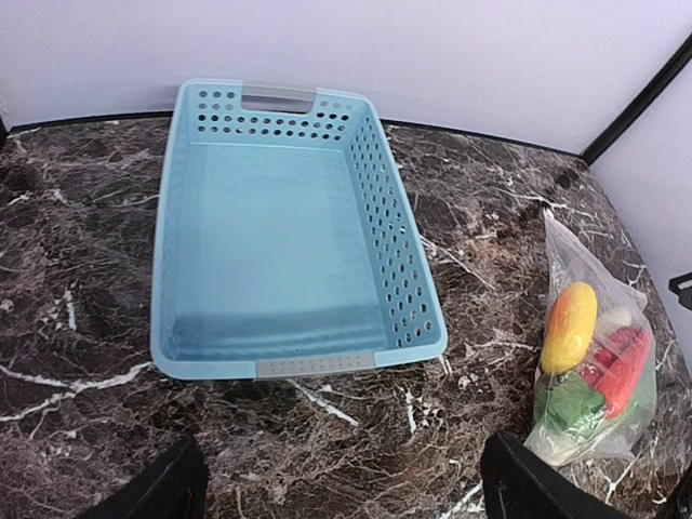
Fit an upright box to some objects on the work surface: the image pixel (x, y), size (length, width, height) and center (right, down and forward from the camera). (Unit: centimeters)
1. light blue plastic basket: [288, 244], [29.2, 20.9, 8.4], [-5.7, -3.5, 32.9] cm

